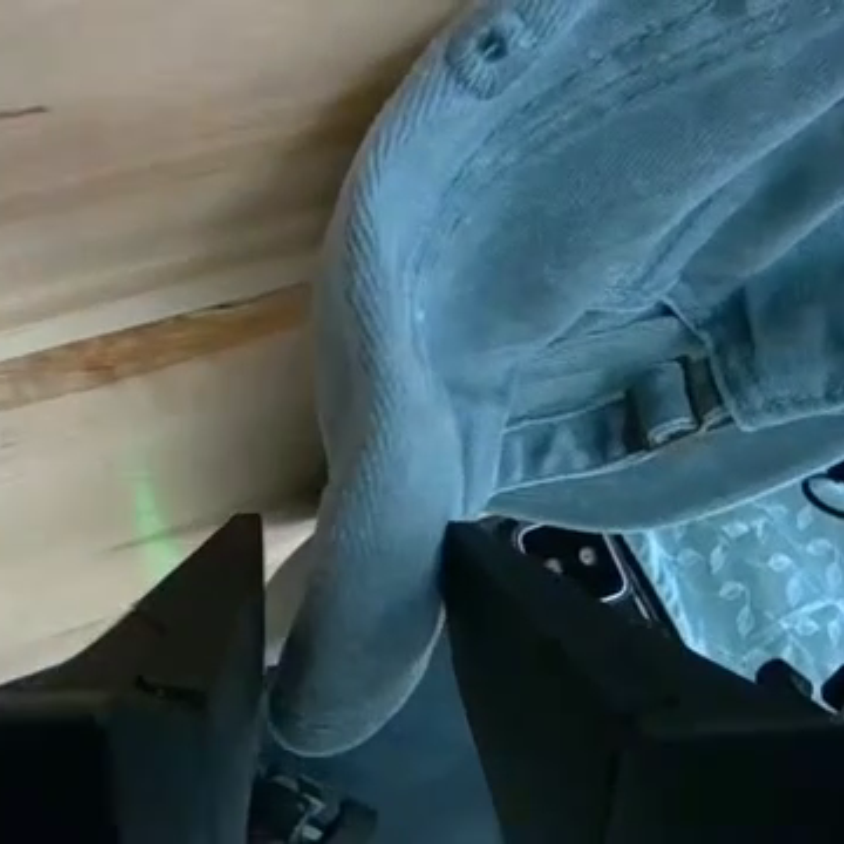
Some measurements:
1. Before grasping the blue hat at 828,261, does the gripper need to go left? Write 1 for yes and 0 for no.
0
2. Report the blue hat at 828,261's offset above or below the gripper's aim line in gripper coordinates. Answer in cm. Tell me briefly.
Move 3.3 cm up.
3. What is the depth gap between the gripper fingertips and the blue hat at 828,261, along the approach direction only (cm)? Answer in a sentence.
The forward offset of the blue hat at 828,261 from the gripper's fingertips along the gripper's axis is 7.3 cm.
